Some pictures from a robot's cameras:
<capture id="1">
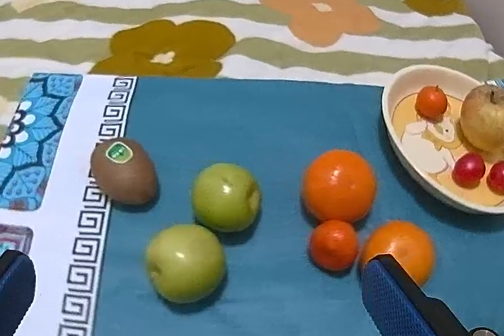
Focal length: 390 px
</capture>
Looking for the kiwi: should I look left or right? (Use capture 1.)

left

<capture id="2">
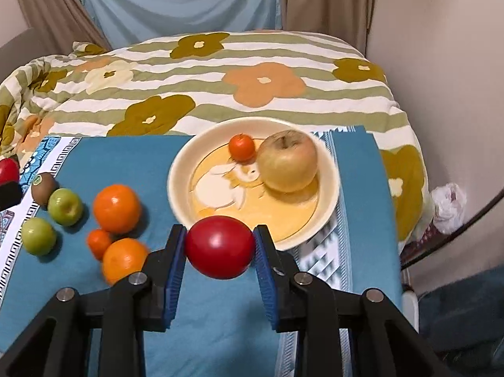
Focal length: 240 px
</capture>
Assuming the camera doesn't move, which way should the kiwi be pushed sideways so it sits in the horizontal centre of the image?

right

